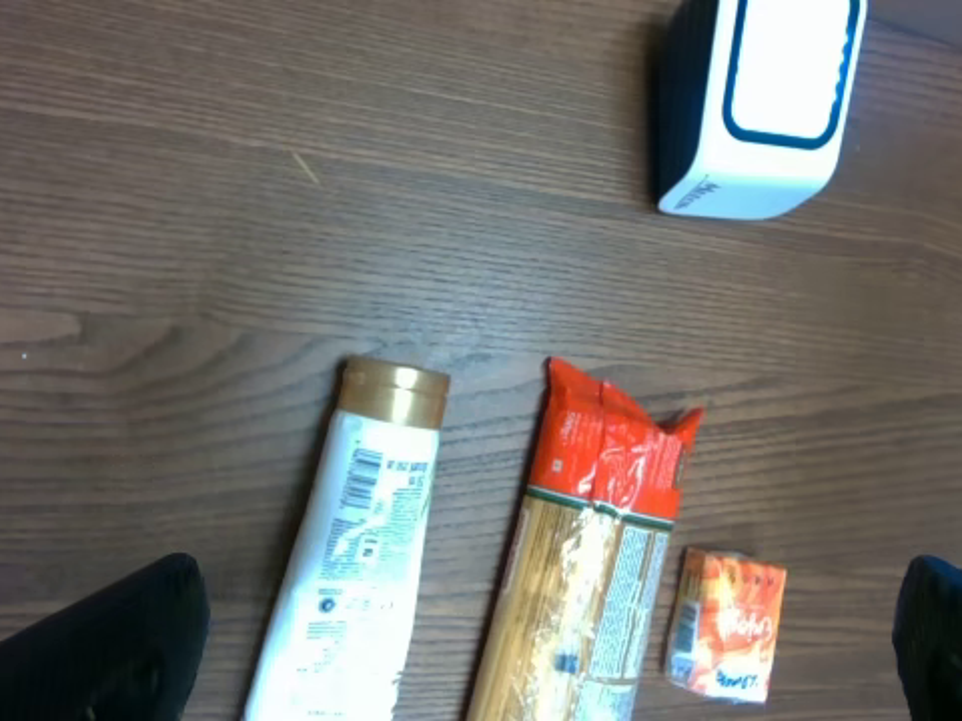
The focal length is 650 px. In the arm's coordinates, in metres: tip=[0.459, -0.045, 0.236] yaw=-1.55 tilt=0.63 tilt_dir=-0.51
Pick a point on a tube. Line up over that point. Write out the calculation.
Tube: at (335, 641)
Where the gripper would land: (378, 473)
Offset right in the image: about -0.016 m
Offset up in the image: about -0.074 m
Image right, in the arm's axes = (cos(yaw), sin(yaw)) = (cos(-1.55), sin(-1.55)) = (0.021, -1.000)
Image up, in the arm's axes = (-sin(yaw), cos(yaw)) = (1.000, 0.021)
Move = offset right * image right + offset up * image up = -0.016 * (0.021, -1.000) + (-0.074) * (1.000, 0.021) = (-0.074, 0.014) m
Goal = tip + move = (0.459, -0.045) + (-0.074, 0.014) = (0.385, -0.031) m
Distance to move = sqrt((-0.074)^2 + 0.014^2) = 0.075 m
Lined up before moving (within 0.02 m)? 0.075 >= 0.02, so no
